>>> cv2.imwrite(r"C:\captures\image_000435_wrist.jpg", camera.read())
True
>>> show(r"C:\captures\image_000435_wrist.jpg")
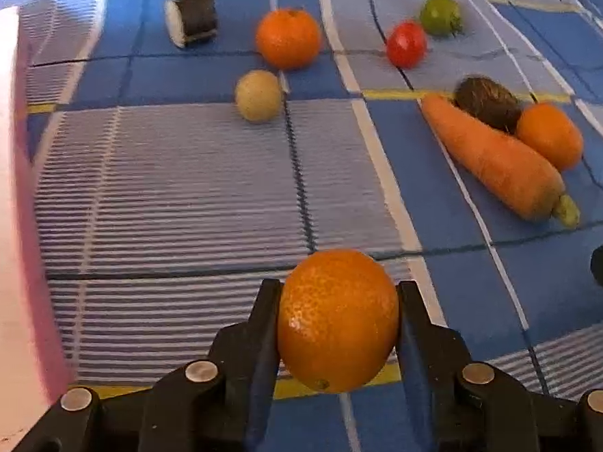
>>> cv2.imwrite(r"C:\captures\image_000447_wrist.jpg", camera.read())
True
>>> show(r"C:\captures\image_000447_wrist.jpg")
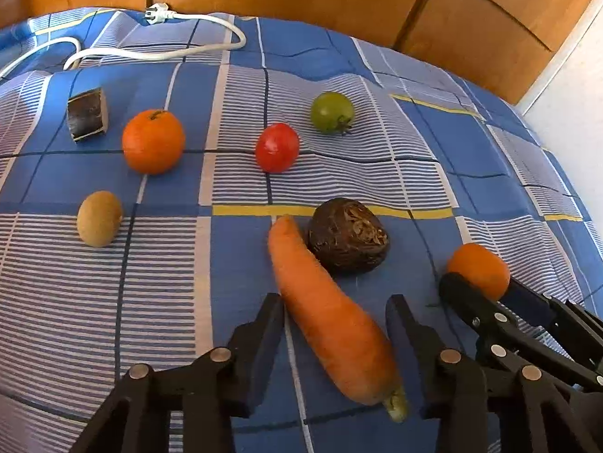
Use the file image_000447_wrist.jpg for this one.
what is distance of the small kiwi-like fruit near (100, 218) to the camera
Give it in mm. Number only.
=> 96
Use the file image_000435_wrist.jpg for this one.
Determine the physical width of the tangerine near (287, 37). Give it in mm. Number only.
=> 39
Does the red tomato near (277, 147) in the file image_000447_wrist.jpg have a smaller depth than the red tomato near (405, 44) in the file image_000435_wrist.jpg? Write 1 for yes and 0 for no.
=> 1
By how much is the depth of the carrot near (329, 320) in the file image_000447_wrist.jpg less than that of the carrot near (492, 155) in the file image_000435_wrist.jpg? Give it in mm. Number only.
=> 82
